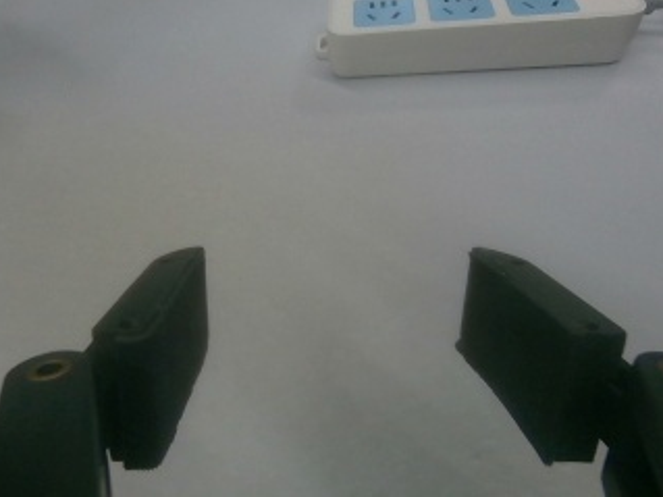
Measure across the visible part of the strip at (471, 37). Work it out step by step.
Real size ≈ 16.2 cm
Edges: (325, 37), (630, 37)
Size in the image = 630 - 325 = 305 px
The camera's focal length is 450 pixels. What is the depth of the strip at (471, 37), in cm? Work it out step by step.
Distance = focal length × real size / size in the image = 450 × 16.2 / 305 = 23.9 cm
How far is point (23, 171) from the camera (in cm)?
25.8
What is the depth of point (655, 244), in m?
0.18
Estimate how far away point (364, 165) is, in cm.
22.8
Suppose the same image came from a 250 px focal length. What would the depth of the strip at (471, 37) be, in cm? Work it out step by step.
Distance = focal length × real size / size in the image = 250 × 16.2 / 305 = 13.3 cm
